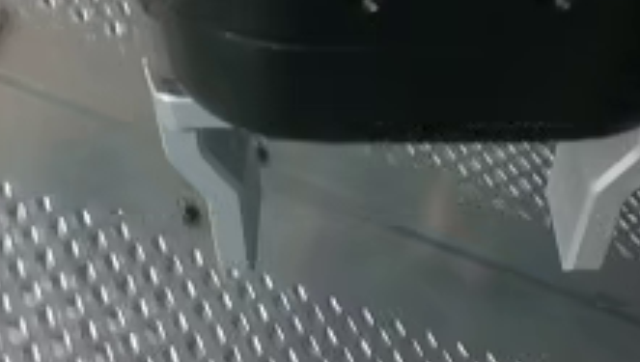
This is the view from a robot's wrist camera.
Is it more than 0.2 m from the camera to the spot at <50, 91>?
yes
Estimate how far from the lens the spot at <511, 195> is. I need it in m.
approximately 0.598 m
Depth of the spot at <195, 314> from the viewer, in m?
approximately 0.443 m
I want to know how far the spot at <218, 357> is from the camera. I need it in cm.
approximately 43.4 cm
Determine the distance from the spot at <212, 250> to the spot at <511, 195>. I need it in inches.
approximately 9.0 in
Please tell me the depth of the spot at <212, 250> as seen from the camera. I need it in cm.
approximately 47.2 cm
